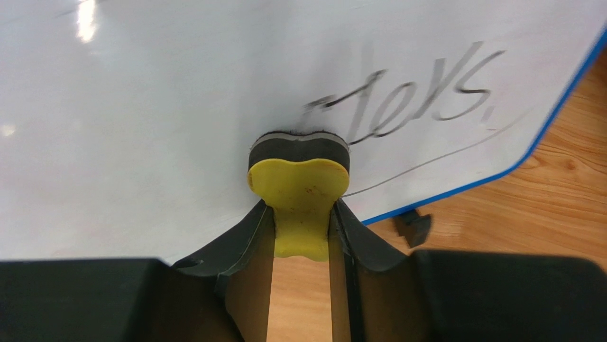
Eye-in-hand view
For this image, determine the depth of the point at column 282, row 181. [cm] 11.4 centimetres
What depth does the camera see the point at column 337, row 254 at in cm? 8.1 centimetres
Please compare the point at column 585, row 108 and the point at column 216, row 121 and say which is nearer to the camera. The point at column 216, row 121
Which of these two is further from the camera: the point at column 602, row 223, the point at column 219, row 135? The point at column 602, row 223
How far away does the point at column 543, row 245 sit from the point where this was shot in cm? 25.2 centimetres
